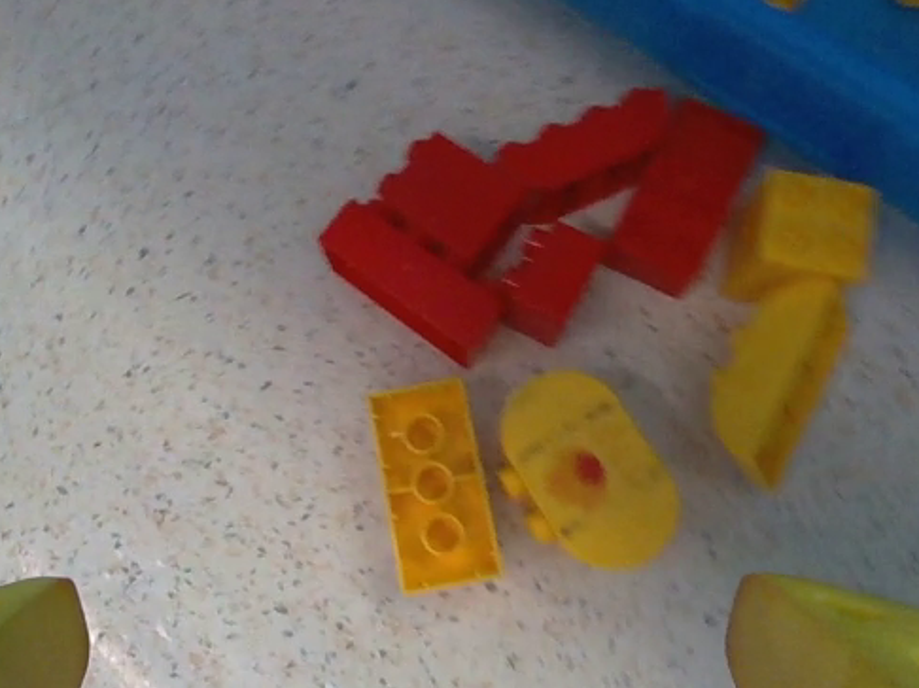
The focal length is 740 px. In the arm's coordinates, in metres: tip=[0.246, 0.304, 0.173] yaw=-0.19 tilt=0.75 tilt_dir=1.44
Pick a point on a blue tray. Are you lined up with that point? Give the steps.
Blue tray: at (872, 86)
Going straight down, the gripper lands at: (433, 583)
Offset right in the picture: about 0.137 m
Offset up in the picture: about 0.140 m
Picture right, in the arm's axes = (cos(yaw), sin(yaw)) = (cos(-0.19), sin(-0.19)) = (0.982, -0.189)
Picture up, in the arm's axes = (-sin(yaw), cos(yaw)) = (0.189, 0.982)
Move = offset right * picture right + offset up * picture up = 0.137 * (0.982, -0.189) + 0.140 * (0.189, 0.982) = (0.161, 0.112) m
New position = tip + move = (0.246, 0.304) + (0.161, 0.112) = (0.407, 0.416) m
Distance to move = sqrt(0.161^2 + 0.112^2) = 0.196 m
Lined up (within 0.02 m)? 0.196 >= 0.02, so no
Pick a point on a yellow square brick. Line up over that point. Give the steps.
Yellow square brick: at (810, 223)
Going straight down, the gripper lands at: (433, 583)
Offset right in the picture: about 0.120 m
Offset up in the picture: about 0.105 m
Picture right, in the arm's axes = (cos(yaw), sin(yaw)) = (cos(-0.19), sin(-0.19)) = (0.982, -0.189)
Picture up, in the arm's axes = (-sin(yaw), cos(yaw)) = (0.189, 0.982)
Move = offset right * picture right + offset up * picture up = 0.120 * (0.982, -0.189) + 0.105 * (0.189, 0.982) = (0.138, 0.080) m
New position = tip + move = (0.246, 0.304) + (0.138, 0.080) = (0.384, 0.384) m
Distance to move = sqrt(0.138^2 + 0.080^2) = 0.160 m
Lined up already (within 0.02 m)? 0.160 >= 0.02, so no
